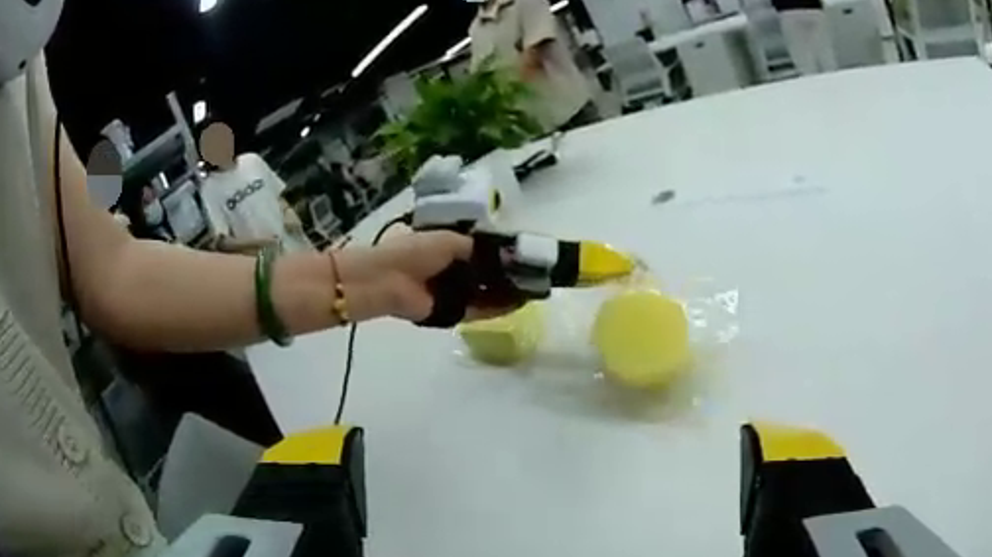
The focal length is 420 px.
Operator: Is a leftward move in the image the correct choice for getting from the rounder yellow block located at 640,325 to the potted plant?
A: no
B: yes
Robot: B: yes
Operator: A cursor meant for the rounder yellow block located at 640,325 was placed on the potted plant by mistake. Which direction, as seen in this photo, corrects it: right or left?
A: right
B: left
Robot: A: right
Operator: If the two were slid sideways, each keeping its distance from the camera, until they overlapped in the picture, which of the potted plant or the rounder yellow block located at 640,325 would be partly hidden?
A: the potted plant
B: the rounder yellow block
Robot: A: the potted plant
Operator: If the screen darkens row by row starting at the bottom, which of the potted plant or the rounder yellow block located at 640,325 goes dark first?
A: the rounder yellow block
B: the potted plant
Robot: A: the rounder yellow block
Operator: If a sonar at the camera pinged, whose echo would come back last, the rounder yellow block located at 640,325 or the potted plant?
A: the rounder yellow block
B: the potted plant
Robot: B: the potted plant
